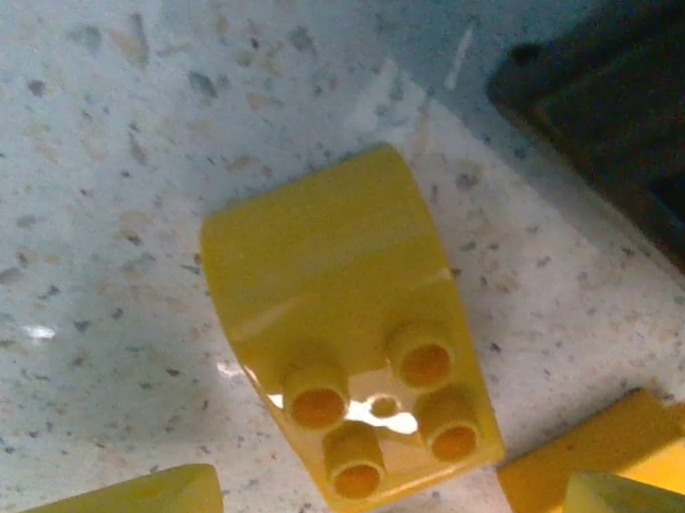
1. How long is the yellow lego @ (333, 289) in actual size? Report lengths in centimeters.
5.4 cm.
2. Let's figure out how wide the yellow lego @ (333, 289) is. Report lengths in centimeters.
3.1 cm.
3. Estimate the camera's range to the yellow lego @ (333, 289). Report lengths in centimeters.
7.0 cm.
